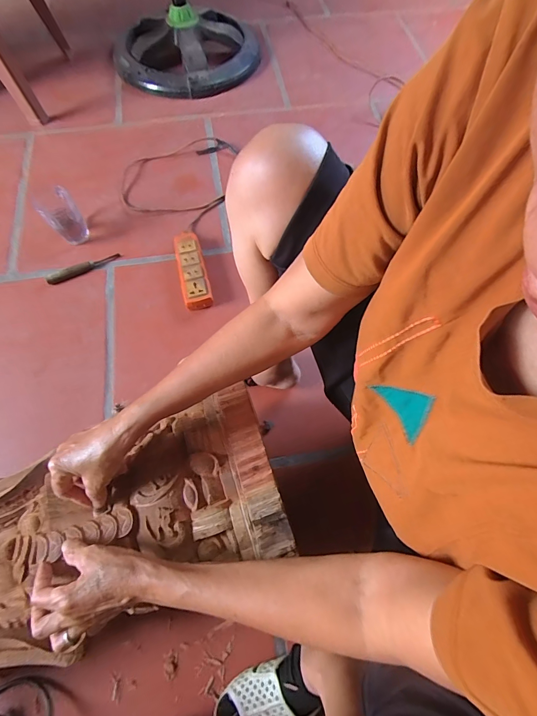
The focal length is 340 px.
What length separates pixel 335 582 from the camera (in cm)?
30.4

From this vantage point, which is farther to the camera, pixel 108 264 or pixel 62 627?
pixel 108 264

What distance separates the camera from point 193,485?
0.44 metres

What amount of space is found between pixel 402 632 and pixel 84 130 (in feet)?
4.44

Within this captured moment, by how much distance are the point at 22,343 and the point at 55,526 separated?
1.574 ft

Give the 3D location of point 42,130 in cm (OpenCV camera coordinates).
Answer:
(-65.9, -66.3, 99.9)

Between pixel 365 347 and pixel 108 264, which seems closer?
pixel 365 347

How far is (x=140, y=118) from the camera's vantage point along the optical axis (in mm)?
1037

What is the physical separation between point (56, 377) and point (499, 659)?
787 millimetres

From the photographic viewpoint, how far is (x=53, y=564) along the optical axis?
0.40 m

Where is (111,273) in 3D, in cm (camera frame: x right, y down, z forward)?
(-37.2, -20.0, 81.0)

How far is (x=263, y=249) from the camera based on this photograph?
377 mm

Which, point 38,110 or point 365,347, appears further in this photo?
point 38,110

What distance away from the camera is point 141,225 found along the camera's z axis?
871 millimetres

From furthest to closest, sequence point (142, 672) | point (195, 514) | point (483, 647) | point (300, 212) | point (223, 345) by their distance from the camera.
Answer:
point (142, 672) → point (195, 514) → point (223, 345) → point (300, 212) → point (483, 647)

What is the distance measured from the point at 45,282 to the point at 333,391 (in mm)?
723

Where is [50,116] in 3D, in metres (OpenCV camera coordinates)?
(-0.665, -0.737, 1.047)

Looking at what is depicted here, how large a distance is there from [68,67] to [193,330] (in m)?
1.17

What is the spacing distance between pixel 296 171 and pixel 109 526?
45.1cm

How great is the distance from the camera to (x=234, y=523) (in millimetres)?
416

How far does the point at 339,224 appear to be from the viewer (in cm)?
25.9

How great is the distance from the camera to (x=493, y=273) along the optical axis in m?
0.20

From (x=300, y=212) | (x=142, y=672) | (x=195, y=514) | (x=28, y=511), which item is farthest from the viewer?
(x=142, y=672)
